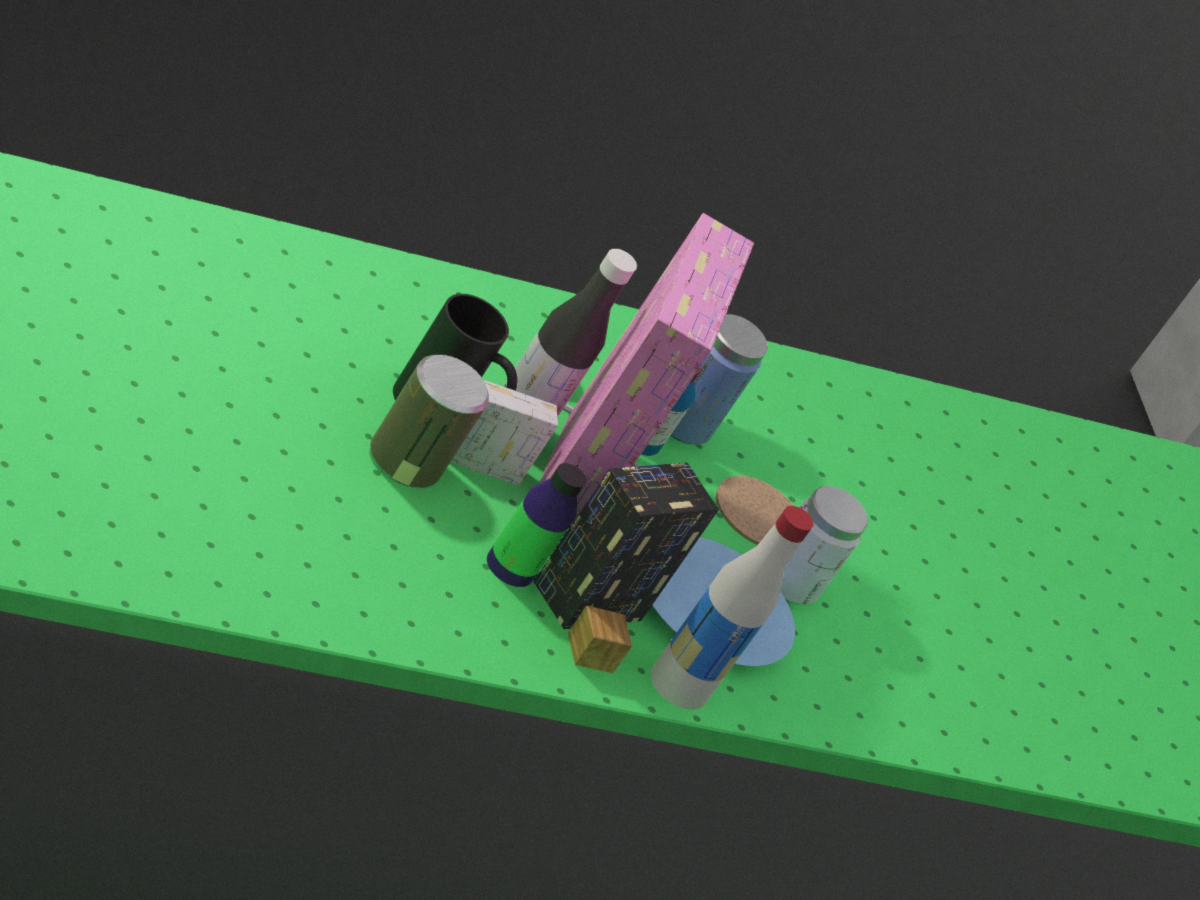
pixel (662, 757) depth value: 512 centimetres.
the jar at (722, 378) depth (from camera): 443 centimetres.
camera depth of the bottle at (536, 527): 416 centimetres.
